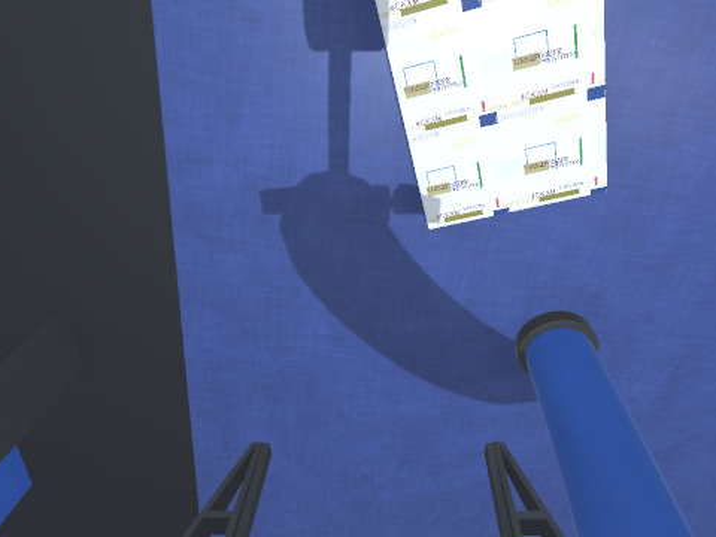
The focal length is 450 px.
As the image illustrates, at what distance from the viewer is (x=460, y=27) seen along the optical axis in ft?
1.096

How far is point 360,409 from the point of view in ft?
1.938

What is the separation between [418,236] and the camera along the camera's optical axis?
458mm

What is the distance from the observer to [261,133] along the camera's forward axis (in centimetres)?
42.1

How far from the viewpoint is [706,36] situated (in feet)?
1.127

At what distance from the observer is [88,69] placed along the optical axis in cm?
133.4

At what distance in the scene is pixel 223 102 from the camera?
0.411m

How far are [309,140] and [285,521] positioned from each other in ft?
2.006

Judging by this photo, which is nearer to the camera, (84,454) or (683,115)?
(683,115)

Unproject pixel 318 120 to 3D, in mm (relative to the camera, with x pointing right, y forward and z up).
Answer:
(-35, 410, 134)

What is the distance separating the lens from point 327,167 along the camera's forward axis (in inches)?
16.98

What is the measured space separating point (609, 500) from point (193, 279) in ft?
1.435

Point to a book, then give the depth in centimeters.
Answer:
[500, 102], 35.7 centimeters

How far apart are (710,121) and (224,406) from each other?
621 millimetres

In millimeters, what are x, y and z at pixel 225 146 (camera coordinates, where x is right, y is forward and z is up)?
(-122, 431, 113)

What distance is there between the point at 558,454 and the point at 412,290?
211 mm

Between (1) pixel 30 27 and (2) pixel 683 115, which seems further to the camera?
(1) pixel 30 27
